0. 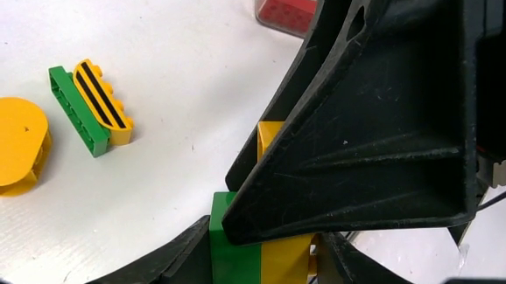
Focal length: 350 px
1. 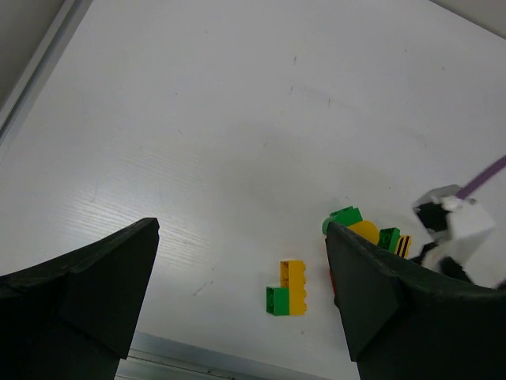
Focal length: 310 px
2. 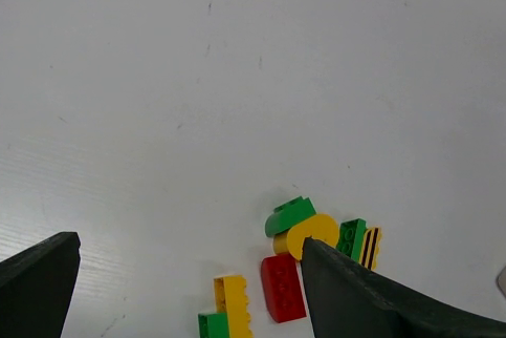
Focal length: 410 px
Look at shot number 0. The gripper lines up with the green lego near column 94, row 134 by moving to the left.
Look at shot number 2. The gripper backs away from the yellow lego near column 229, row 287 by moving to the left.
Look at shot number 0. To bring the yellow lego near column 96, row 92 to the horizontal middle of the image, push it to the right.
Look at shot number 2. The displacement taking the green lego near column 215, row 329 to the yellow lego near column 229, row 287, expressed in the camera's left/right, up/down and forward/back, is 0.5 in to the right, 1.4 in up and 0.5 in forward.
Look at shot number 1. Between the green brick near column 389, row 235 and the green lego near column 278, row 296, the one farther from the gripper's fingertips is the green brick.
